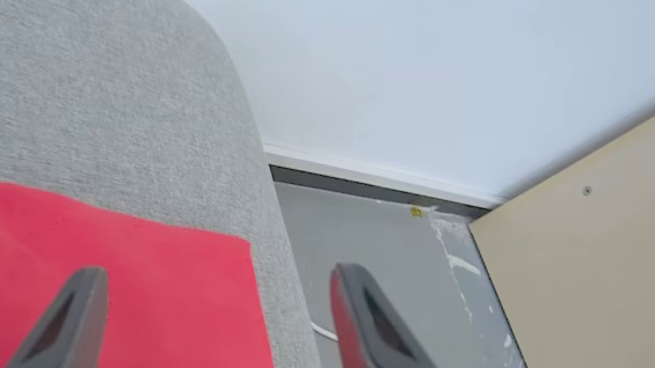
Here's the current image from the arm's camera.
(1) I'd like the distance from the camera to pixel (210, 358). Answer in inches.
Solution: 8.0 in
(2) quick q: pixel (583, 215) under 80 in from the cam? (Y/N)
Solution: Y
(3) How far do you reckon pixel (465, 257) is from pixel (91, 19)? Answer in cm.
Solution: 84.7 cm
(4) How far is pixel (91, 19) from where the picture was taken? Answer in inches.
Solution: 11.7 in
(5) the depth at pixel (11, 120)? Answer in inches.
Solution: 8.9 in
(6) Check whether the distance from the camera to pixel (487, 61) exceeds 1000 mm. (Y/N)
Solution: N
